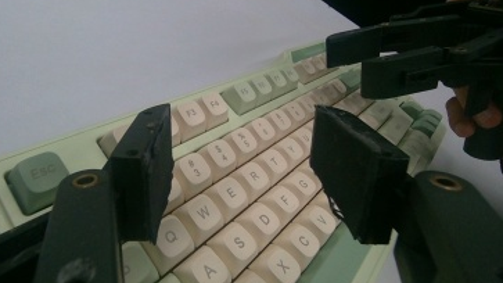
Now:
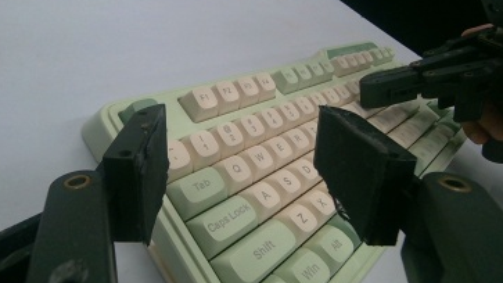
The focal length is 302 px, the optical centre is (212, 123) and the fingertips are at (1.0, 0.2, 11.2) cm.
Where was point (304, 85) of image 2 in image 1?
[266, 99]
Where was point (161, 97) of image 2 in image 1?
[70, 141]
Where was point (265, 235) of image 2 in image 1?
out of view
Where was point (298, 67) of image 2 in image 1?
[256, 79]
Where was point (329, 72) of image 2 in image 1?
[292, 81]
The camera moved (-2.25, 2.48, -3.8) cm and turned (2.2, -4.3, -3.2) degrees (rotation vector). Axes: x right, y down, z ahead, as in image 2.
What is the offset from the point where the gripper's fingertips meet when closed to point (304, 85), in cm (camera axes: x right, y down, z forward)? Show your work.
Same point in image 1: (266, 99)
Lens distortion: small
Corrected for the turn = (266, 99) rotated by (-2.2, 4.3, 3.2) degrees = (291, 114)
Parallax in y = 114 − 85 = 29 px
Pixels from centre = 114 − 123 = -9 px
Depth = (focal length × move down − pixels from centre × move ahead) / parallax = (302 × 2.48 − (-9) × (-3.8)) / 29 = (748.96 − 34.2) / 29 = 714.76 / 29 = 24.6 cm
Right of the camera = (x − centre x) × depth / focal length = (304 − 212) × 24.6 / 302 = 7.5 cm
Down from the camera = (y − centre y) × depth / focal length = (85 − 123) × 24.6 / 302 = -3.1 cm
From the fingertips = (right, down, depth) − fingertips = (7.5, -3.1, 24.6) − (1.0, 0.2, 11.2) = (6.5, -3.3, 13.4) cm
Between the fingers? no
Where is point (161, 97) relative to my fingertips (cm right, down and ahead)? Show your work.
Same point in image 1: (70, 141)
Lens distortion: small
Corrected for the turn = (70, 141) rotated by (-2.2, 4.3, 3.2) degrees = (95, 145)
Parallax in x = 95 − 161 = -66 px
Pixels from centre = 95 − 212 = -117 px
Depth = (focal length × move right − pixels from centre × move ahead) / parallax = (302 × (-2.25) − (-117) × (-3.8)) / (-66) = (-679.5 − 444.6) / (-66) = -1124.1 / (-66) = 17.0 cm
Right of the camera = (x − centre x) × depth / focal length = (161 − 212) × 17.0 / 302 = -2.9 cm
Down from the camera = (y − centre y) × depth / focal length = (97 − 123) × 17.0 / 302 = -1.5 cm
From the fingertips = (right, down, depth) − fingertips = (-2.9, -1.5, 17.0) − (1.0, 0.2, 11.2) = (-3.9, -1.7, 5.8) cm
Between the fingers? no
